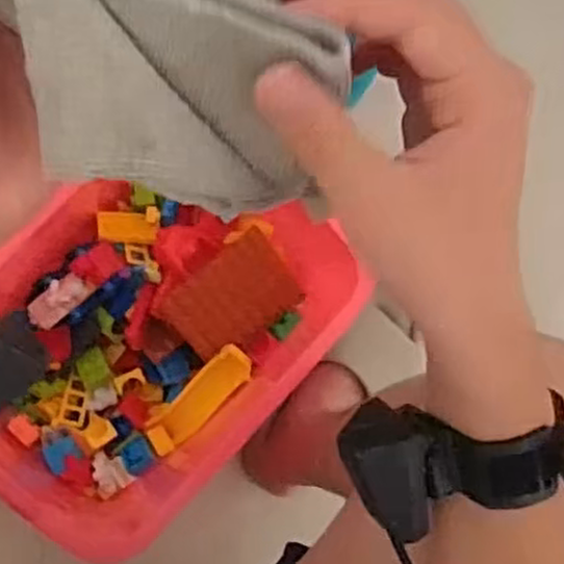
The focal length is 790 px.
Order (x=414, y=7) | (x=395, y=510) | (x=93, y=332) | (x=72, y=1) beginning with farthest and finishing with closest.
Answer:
1. (x=93, y=332)
2. (x=395, y=510)
3. (x=414, y=7)
4. (x=72, y=1)

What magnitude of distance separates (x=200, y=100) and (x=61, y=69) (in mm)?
55

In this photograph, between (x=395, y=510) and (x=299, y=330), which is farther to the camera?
(x=299, y=330)

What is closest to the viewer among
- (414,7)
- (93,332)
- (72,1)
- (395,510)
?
(72,1)

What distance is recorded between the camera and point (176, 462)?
0.803 meters

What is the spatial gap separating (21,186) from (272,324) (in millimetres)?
525

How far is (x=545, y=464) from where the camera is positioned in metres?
0.336

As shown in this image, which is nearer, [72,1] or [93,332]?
[72,1]

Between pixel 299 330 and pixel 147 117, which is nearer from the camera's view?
pixel 147 117

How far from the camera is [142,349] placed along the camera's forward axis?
0.808 meters

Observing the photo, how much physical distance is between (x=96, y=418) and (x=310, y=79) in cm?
60.8

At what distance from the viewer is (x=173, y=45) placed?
28.5cm

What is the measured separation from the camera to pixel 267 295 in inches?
32.12

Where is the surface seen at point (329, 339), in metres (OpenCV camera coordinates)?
(0.041, 0.054, 0.718)

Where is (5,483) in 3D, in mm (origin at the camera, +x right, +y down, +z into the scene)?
(-239, 173, 644)

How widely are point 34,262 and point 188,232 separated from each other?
159mm

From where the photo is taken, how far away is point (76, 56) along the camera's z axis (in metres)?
0.269

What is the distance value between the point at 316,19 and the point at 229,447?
17.99 inches

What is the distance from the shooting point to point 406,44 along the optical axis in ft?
0.959

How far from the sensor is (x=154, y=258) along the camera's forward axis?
2.660 feet

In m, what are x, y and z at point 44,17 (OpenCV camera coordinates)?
(-0.078, -0.084, 0.263)

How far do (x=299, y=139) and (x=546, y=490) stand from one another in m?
0.183

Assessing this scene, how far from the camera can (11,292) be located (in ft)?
2.578
